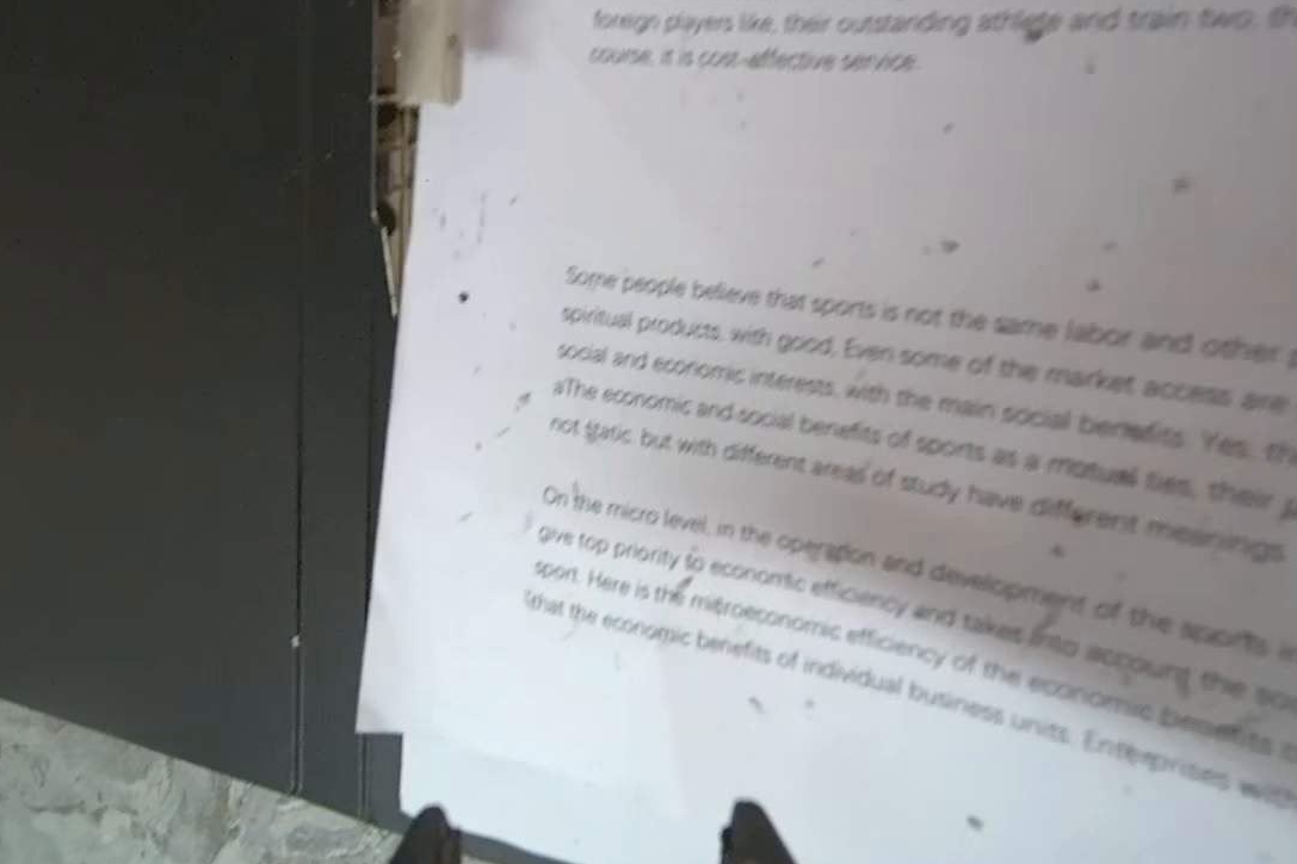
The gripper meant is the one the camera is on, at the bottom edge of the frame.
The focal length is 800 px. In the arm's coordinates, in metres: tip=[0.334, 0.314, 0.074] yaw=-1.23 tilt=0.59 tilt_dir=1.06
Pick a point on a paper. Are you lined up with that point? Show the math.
Paper: pixel (1089, 370)
Spot straight below the gripper: (706, 678)
Offset right in the picture ≈ 0.060 m
Offset up in the picture ≈ 0.052 m
Picture right, in the arm's axes = (cos(yaw), sin(yaw)) = (cos(-1.23), sin(-1.23)) = (0.334, -0.942)
Picture up, in the arm's axes = (-sin(yaw), cos(yaw)) = (0.942, 0.334)
Move = offset right * picture right + offset up * picture up = 0.060 * (0.334, -0.942) + 0.052 * (0.942, 0.334) = (0.069, -0.039) m
Target = tip + move = (0.334, 0.314) + (0.069, -0.039) = (0.403, 0.275) m
Length of the move = sqrt(0.069^2 + (-0.039)^2) = 0.079 m
Lined up (within 0.02 m)? 0.079 >= 0.02, so no
